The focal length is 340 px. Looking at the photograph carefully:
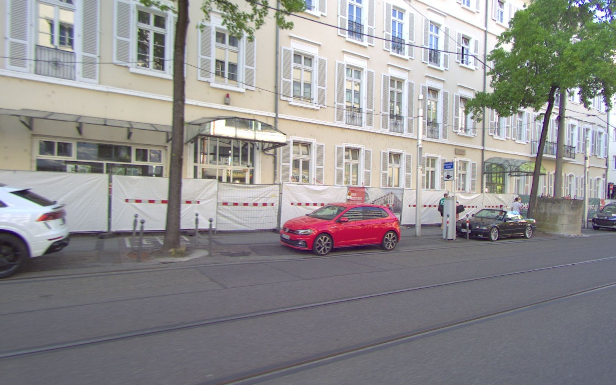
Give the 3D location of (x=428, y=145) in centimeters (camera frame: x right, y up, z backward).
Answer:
(708, 266, -2001)

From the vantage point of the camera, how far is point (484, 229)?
14.1 metres

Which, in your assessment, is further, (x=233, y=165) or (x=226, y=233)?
(x=233, y=165)

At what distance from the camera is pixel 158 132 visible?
489 inches

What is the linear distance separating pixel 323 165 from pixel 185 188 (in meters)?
6.68

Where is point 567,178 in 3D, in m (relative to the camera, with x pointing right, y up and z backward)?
(22.36, 1.15, -29.38)

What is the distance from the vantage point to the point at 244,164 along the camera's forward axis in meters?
14.3

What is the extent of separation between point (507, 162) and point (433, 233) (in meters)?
10.1

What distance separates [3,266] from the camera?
22.0 ft

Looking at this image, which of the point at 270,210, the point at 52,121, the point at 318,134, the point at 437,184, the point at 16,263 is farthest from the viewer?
the point at 437,184

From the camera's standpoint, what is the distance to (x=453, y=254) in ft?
31.5

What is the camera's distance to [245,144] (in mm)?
15842

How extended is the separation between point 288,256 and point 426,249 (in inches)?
175

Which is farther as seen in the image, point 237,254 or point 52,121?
point 52,121

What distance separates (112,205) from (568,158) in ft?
110

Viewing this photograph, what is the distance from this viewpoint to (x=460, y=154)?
2148 centimetres

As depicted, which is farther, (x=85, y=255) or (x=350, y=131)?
(x=350, y=131)

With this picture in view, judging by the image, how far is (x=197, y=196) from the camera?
12264 mm

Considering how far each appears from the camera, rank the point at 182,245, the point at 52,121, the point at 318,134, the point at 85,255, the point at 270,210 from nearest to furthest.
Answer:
1. the point at 85,255
2. the point at 182,245
3. the point at 52,121
4. the point at 270,210
5. the point at 318,134

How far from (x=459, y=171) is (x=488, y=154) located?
3.09m

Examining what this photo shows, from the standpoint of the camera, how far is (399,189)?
17536 millimetres

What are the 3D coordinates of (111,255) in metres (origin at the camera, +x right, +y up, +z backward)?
(-4.67, -1.43, -7.99)

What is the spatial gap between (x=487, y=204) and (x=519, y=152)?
614 centimetres
